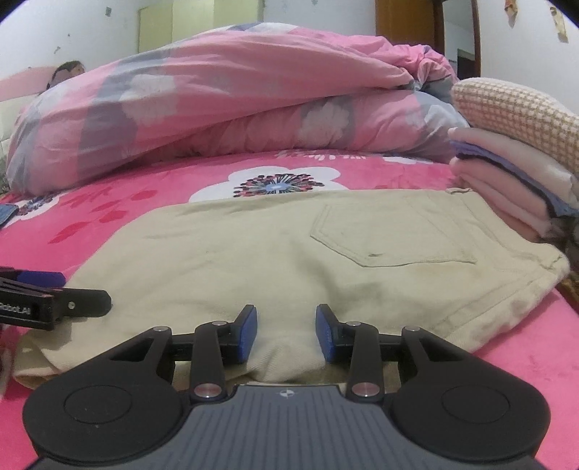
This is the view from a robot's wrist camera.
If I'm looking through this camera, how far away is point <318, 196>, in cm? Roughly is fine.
31 cm or so.
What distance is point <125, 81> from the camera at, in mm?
Around 413 mm.
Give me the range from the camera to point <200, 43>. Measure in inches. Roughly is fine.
It's roughly 16 in from the lens.
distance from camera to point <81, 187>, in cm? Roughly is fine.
Roughly 49 cm from the viewpoint.
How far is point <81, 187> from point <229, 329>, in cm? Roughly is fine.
It comes to 63 cm.
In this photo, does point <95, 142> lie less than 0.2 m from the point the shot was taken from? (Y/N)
N
